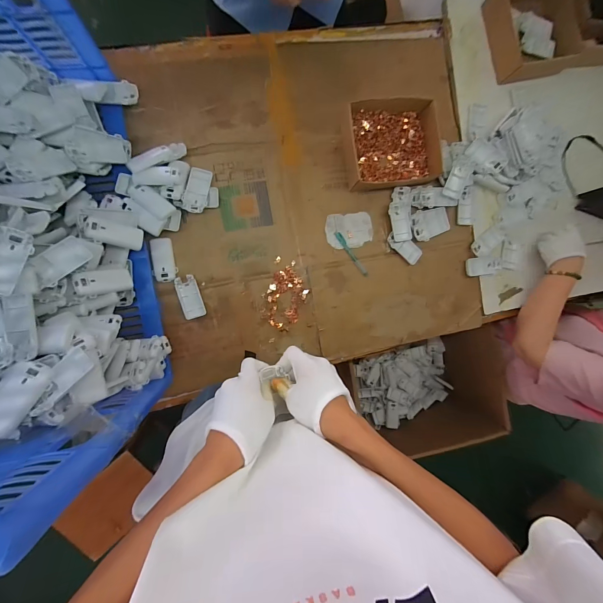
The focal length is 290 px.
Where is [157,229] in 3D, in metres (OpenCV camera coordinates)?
(-0.292, -0.145, 0.598)

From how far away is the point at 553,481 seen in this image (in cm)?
138.7

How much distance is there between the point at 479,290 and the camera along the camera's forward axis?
0.761 meters

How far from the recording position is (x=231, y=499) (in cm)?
29.1

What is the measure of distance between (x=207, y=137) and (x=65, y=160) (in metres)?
0.273

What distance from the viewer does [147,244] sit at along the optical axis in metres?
0.624

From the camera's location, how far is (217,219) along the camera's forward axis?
655 millimetres

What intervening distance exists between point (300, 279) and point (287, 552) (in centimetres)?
52.0

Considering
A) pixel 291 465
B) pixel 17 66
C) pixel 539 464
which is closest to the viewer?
pixel 291 465

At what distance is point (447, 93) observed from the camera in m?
0.727

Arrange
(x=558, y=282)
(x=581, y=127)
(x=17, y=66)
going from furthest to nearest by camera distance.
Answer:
(x=581, y=127) > (x=558, y=282) > (x=17, y=66)

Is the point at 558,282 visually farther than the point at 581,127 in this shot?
No

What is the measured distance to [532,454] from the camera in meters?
1.458

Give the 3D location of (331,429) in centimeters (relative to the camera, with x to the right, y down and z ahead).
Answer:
(3.5, 14.7, 33.9)

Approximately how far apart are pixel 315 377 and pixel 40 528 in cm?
27.9

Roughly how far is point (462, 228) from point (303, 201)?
1.335ft

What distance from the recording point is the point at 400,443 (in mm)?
990

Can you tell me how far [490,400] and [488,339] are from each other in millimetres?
190

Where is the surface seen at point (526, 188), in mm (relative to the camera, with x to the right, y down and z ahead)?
(564, -283, 737)

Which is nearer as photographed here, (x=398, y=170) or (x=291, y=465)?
(x=291, y=465)

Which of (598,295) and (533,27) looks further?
(598,295)

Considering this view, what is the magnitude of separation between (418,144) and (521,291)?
45.6cm

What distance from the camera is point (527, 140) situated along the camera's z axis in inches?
26.95
